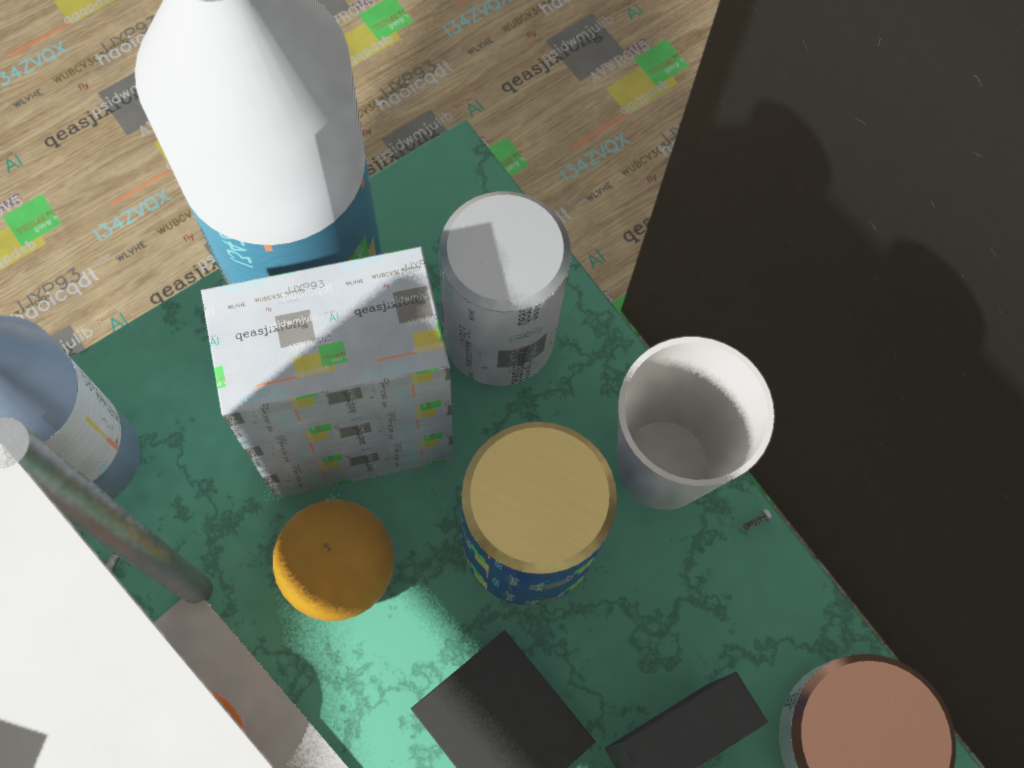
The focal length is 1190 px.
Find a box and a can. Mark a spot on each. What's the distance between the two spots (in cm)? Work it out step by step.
Box: at (691, 728), depth ≈ 56.4 cm
Can: at (502, 286), depth ≈ 58.4 cm
Gap in the image plane ≈ 22.9 cm
Depth gap = 58.4 - 56.4 = 2.0 cm
Total distance = sqrt(gap in the image plane^2 + depth gap^2) = sqrt(22.9^2 + 2.0^2) = 23.0 cm
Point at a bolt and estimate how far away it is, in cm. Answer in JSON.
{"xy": [758, 520], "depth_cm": 67.0}
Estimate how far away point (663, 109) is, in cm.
152.8
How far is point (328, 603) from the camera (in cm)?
60.5
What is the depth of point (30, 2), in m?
1.545
